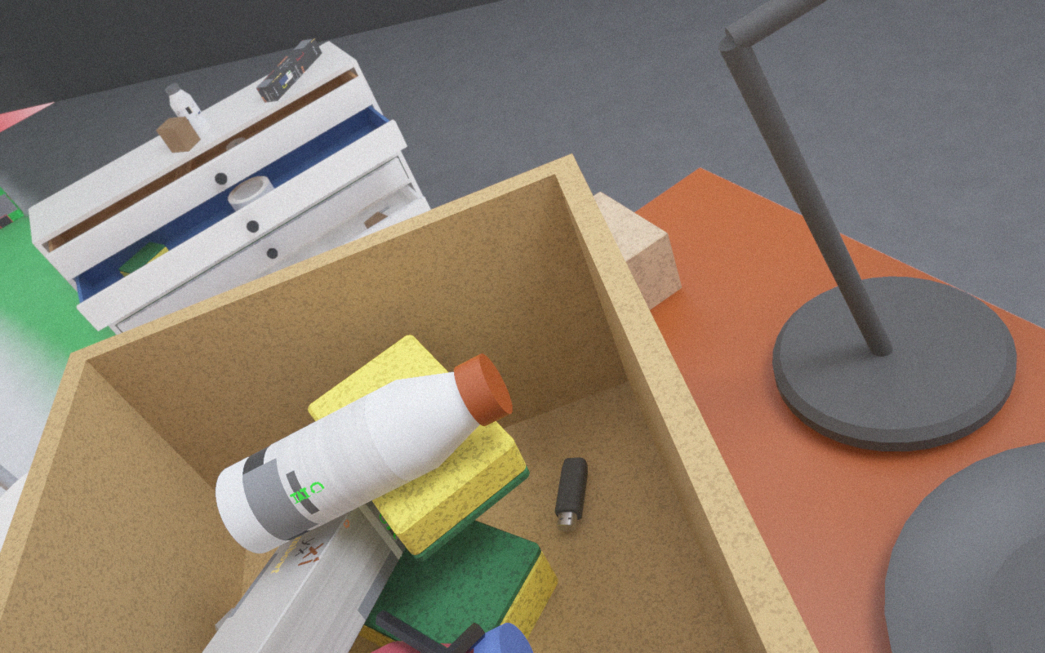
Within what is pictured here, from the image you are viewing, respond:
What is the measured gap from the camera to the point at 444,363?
0.502 m

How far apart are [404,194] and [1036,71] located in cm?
153.0

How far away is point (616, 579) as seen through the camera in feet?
1.454

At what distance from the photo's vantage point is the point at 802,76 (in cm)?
208.1

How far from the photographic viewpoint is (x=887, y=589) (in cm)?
38.3

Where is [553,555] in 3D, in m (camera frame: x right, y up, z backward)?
(0.017, -0.129, -0.467)

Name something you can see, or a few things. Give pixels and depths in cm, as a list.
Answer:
- plug [571,493]: 47.8 cm

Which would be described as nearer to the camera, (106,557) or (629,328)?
(629,328)

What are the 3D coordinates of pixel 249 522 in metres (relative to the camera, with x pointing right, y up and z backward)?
(-0.123, -0.088, -0.371)

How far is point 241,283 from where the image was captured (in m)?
2.069

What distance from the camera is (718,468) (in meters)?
0.274

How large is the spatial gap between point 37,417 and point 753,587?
226.9 cm

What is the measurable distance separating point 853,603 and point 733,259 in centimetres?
26.8

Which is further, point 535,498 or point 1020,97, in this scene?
point 1020,97

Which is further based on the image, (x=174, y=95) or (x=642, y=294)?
(x=174, y=95)

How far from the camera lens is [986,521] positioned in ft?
1.296

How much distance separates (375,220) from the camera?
2123 millimetres

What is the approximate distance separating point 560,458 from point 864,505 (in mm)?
176
